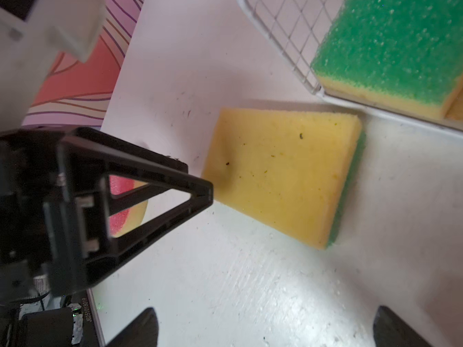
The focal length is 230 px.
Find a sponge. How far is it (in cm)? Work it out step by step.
Position in the image: (279, 164)
Endpoints: (263, 222), (296, 112)
Span in pixels = √((296 - 263)² + (222 - 112)²) = 115 px
Real span ≈ 7.4 cm
Depth = focal length · real span / span in pixels = 230 · 7.4 / 115 = 14.8 cm
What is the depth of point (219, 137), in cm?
20.2
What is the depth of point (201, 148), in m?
0.242
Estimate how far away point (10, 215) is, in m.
0.107
